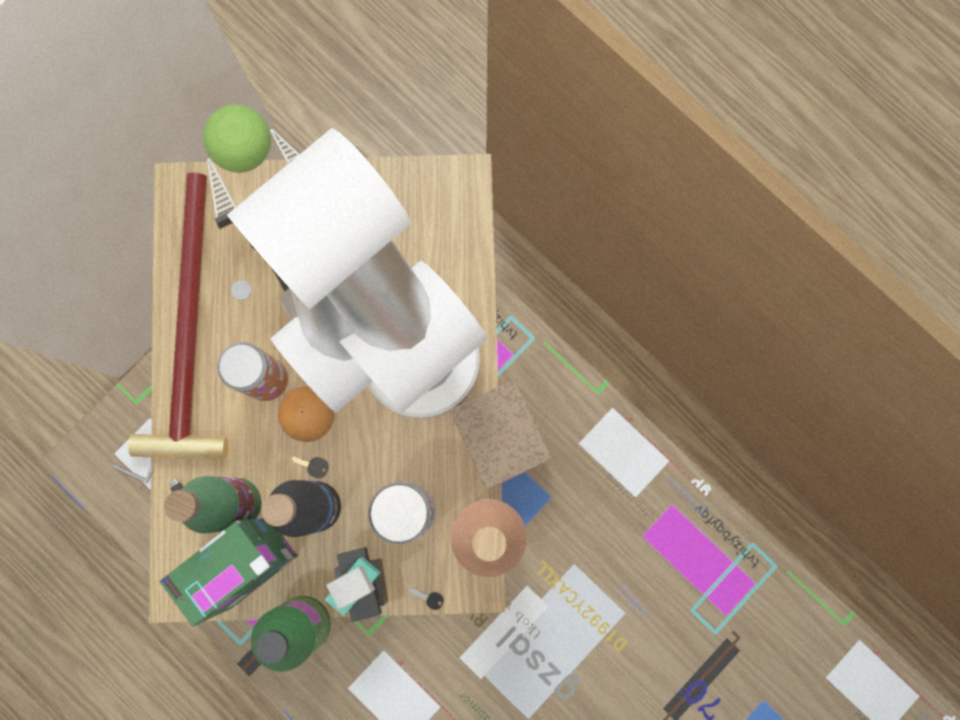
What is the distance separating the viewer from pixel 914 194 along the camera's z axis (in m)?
2.184

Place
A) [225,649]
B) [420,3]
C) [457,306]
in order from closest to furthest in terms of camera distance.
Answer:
[457,306]
[225,649]
[420,3]

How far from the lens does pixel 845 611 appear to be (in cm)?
120.6

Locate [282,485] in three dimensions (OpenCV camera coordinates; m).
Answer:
(-0.205, 0.130, 1.078)

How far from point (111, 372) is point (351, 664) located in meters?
1.110

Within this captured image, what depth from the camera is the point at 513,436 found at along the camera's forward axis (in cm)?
115.4

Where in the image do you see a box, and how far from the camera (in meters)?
[500, 434], 1.155 meters

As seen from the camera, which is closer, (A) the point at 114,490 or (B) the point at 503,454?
(B) the point at 503,454

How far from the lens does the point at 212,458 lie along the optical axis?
121.1 cm

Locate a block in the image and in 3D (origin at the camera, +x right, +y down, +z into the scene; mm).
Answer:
[350, 587], at (-134, 236, 1074)

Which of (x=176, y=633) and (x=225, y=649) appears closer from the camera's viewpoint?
(x=225, y=649)

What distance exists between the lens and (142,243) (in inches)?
68.94

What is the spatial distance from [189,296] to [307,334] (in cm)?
27.5

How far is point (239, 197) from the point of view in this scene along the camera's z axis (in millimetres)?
1269

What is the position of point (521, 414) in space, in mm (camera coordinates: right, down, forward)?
(46, 61, 1157)

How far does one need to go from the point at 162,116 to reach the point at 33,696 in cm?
124.3

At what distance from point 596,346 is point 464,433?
1.029m

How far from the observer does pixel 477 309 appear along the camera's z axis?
125.1 centimetres

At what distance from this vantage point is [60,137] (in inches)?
52.35
